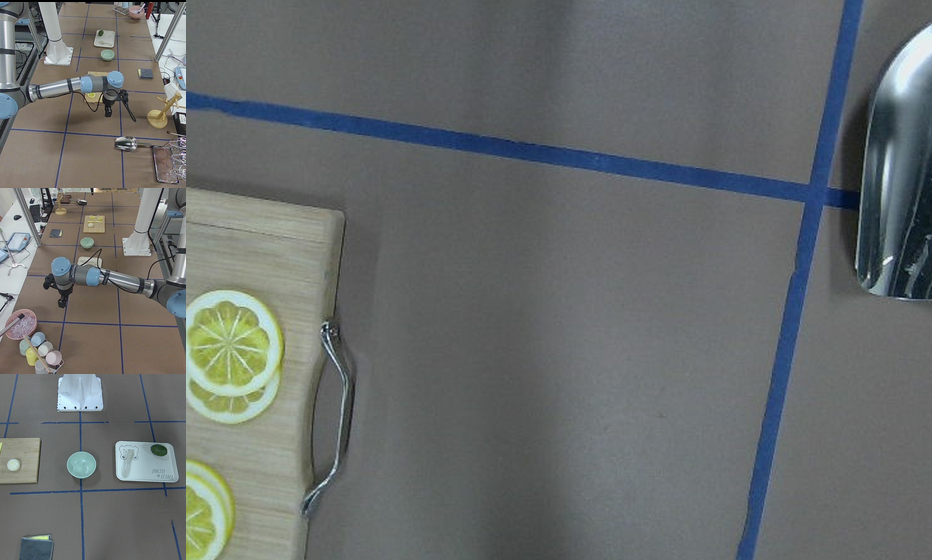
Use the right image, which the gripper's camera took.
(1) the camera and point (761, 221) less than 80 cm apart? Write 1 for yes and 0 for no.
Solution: 1
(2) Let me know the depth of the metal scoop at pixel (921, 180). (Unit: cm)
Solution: Maybe 30.4 cm.
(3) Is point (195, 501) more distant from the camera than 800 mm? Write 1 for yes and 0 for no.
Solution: 0
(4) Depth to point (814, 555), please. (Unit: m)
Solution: Point (814, 555) sits about 0.343 m away.
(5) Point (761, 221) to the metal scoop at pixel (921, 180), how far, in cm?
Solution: Around 8.1 cm.
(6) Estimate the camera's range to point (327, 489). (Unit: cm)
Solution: I'd estimate 35.3 cm.
